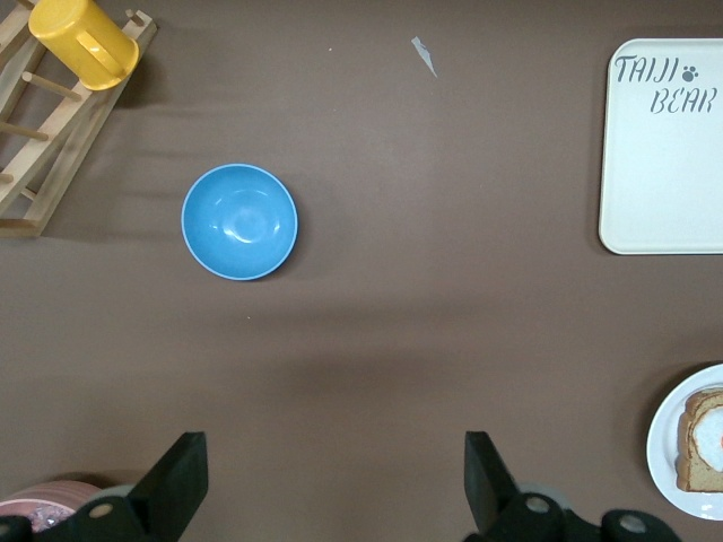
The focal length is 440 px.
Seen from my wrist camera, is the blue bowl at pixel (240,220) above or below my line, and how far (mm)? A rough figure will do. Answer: 98 up
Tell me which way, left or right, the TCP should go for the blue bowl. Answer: left
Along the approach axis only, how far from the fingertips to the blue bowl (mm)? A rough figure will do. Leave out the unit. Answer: 395
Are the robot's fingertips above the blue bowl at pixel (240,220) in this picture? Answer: no
